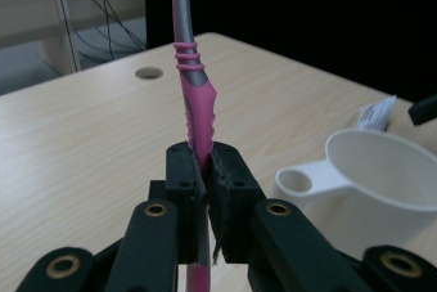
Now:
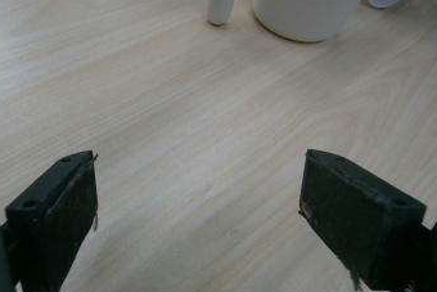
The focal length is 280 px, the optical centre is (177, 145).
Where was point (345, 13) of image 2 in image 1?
hidden
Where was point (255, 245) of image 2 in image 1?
out of view
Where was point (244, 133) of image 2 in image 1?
out of view
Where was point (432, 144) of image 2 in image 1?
out of view
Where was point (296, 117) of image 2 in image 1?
out of view
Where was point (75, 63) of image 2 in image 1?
out of view
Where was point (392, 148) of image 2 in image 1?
out of view
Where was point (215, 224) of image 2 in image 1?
out of view
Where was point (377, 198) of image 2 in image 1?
on the gripper
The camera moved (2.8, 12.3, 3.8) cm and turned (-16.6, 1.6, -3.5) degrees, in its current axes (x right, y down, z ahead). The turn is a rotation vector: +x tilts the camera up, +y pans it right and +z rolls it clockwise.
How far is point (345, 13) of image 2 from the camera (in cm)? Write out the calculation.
Same point in image 1: hidden, so can't triangulate
Depth by eye ≈ 19.1 cm
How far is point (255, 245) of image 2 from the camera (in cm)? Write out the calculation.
Same point in image 1: out of view, so can't triangulate
Depth by eye ≈ 12.5 cm
